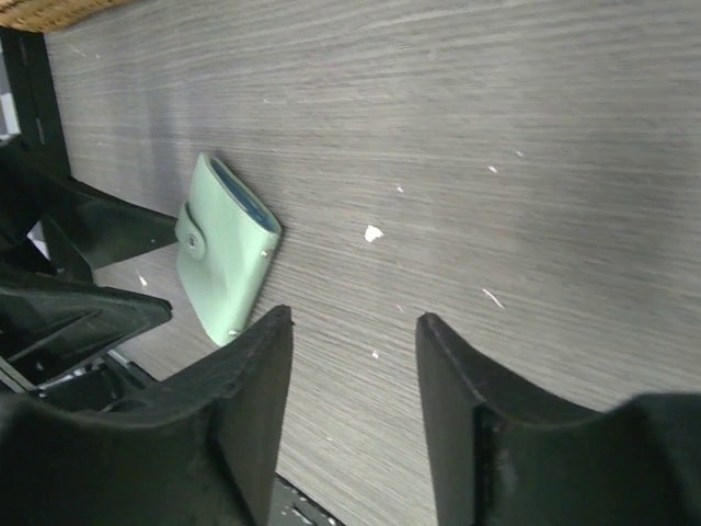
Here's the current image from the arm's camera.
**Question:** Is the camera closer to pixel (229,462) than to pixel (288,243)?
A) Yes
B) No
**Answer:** A

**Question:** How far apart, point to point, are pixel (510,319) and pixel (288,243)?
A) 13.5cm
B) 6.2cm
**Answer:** A

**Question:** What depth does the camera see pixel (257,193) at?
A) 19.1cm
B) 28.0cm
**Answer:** B

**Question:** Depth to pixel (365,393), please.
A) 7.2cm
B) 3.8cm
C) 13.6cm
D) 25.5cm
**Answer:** D

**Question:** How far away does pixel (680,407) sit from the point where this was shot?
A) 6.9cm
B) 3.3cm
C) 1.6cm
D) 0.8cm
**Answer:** B

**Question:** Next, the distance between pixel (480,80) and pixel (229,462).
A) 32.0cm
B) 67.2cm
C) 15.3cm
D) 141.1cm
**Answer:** C

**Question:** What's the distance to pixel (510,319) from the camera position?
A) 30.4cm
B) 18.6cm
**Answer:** B

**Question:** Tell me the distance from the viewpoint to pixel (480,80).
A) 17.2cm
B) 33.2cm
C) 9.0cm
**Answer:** A

